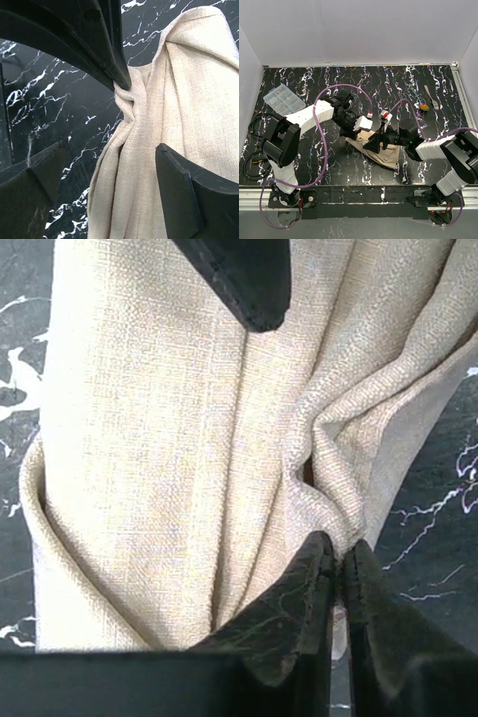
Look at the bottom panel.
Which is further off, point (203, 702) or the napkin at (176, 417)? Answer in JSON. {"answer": "napkin at (176, 417)"}
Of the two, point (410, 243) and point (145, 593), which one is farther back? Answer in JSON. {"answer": "point (145, 593)"}
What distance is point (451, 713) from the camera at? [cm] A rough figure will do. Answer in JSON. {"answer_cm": 3}
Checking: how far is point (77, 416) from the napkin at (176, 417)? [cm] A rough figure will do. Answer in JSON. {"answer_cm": 3}
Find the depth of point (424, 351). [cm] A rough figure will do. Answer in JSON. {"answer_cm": 16}
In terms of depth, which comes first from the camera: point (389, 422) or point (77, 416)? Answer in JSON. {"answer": "point (389, 422)"}
